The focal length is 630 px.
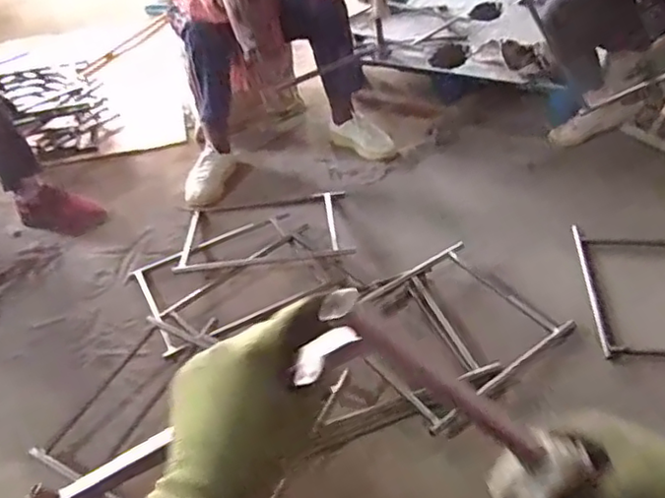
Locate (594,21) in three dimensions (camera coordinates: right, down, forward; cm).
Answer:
(76.8, -66.8, 181.5)

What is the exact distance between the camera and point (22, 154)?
5.692 ft

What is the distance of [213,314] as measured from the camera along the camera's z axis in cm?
146.1

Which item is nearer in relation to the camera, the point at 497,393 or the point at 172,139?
the point at 497,393

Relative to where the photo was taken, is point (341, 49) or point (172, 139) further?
point (172, 139)

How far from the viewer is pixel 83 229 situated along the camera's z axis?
175.1 centimetres

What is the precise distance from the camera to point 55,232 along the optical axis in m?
1.778

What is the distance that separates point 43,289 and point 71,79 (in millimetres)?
879

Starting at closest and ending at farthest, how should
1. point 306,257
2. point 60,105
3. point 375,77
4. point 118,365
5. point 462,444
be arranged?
point 462,444 < point 118,365 < point 306,257 < point 60,105 < point 375,77

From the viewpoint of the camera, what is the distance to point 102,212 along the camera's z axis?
1755mm

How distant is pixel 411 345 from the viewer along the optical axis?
1.358 metres

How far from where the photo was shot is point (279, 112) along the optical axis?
7.216 feet

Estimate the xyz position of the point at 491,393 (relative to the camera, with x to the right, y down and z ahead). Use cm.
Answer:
(31.7, 28.9, 124.7)

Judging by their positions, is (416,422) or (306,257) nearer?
(416,422)

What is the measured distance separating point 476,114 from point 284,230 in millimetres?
990

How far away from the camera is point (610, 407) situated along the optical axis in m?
1.263

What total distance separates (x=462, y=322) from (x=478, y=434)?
29.0cm

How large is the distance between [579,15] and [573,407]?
1.180 m

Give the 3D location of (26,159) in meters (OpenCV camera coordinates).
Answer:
(-0.844, -0.246, 1.775)

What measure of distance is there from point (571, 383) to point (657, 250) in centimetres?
48.7

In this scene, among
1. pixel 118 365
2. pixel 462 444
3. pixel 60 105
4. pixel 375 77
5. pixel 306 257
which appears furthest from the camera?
pixel 375 77

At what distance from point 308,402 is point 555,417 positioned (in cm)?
106.4

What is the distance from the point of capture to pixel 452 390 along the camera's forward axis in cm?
125.1
